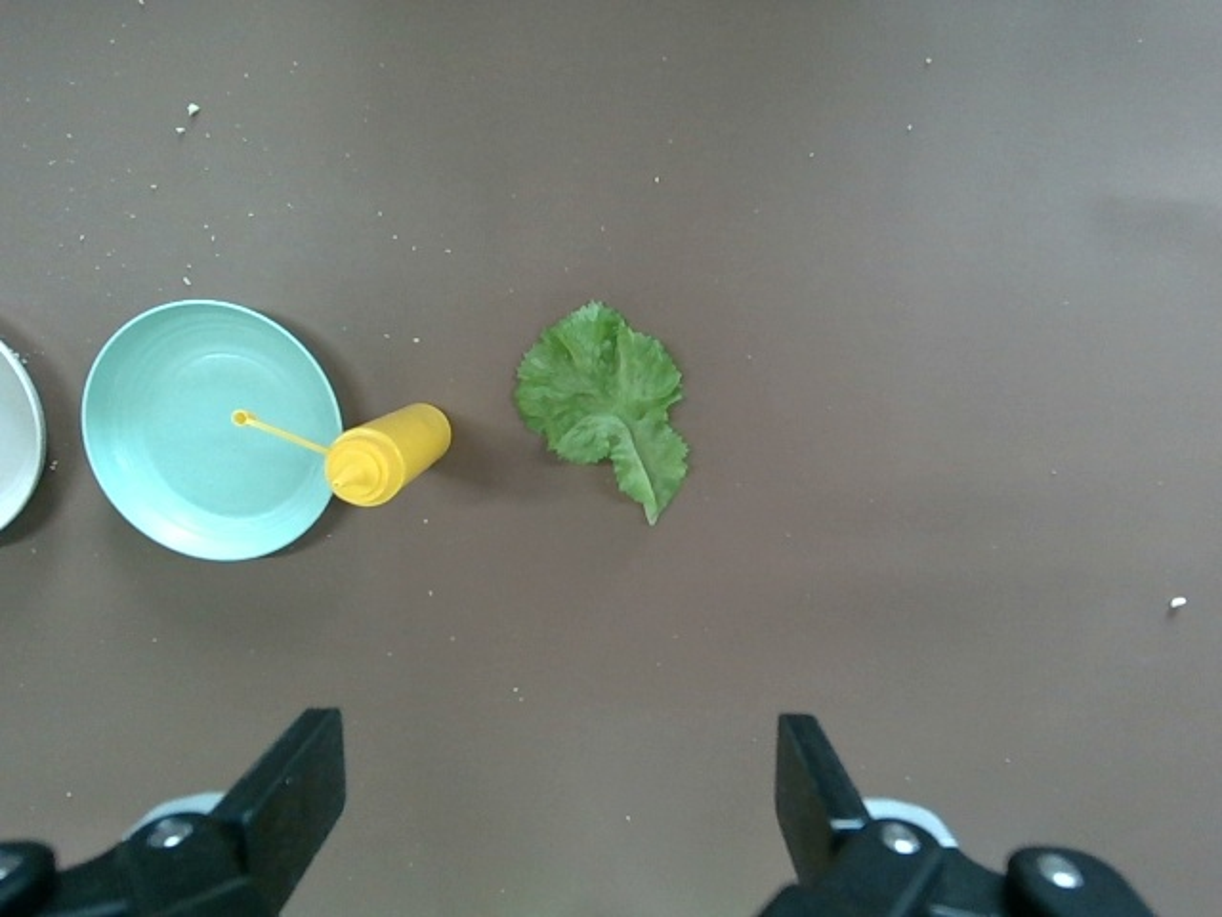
If the hand sits mid-frame, which side of it, right or left, has more room to spare because of the yellow squeeze bottle at [375, 457]?
Right
Which side should I shove the yellow squeeze bottle at [375, 457] from, left or right, so it slides out of the frame across the more distant side edge?
Left
